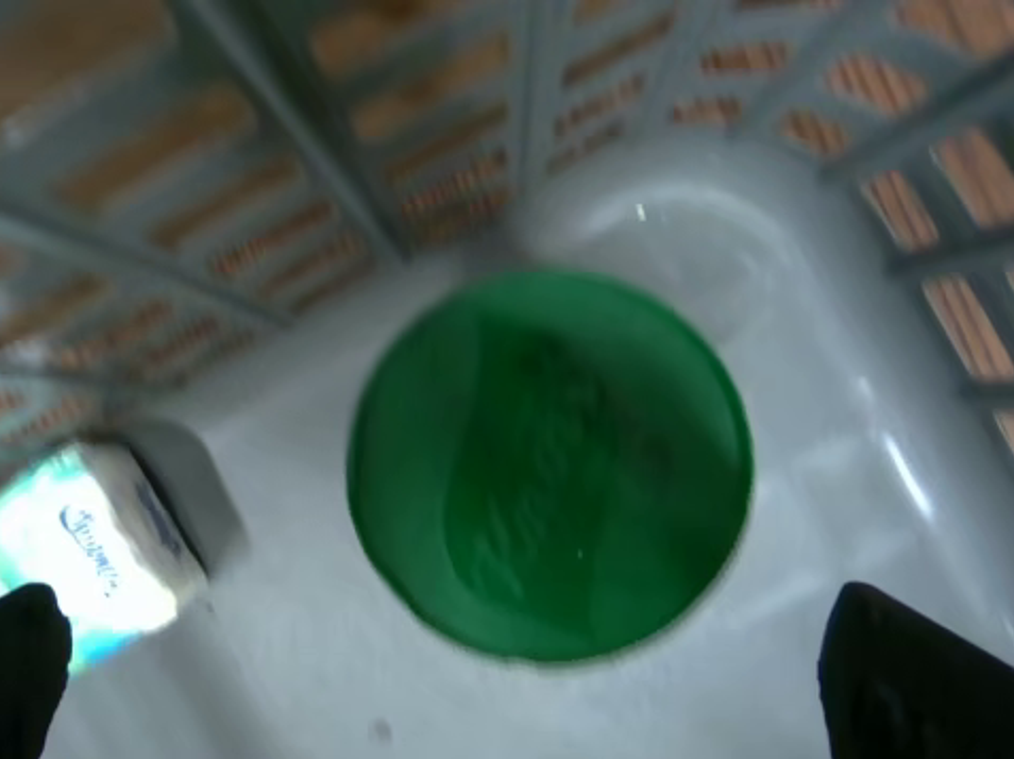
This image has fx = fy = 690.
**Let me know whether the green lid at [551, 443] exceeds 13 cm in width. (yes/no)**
no

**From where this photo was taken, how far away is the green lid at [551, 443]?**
approx. 11.4 cm

